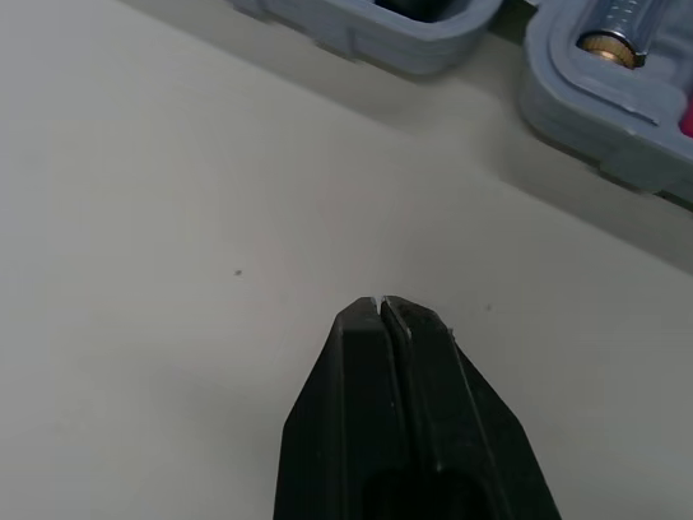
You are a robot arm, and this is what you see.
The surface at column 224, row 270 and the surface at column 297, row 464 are 7.1 cm apart.
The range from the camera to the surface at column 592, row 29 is 11.2 cm.
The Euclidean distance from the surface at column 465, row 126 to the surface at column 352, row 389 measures 8.2 cm.
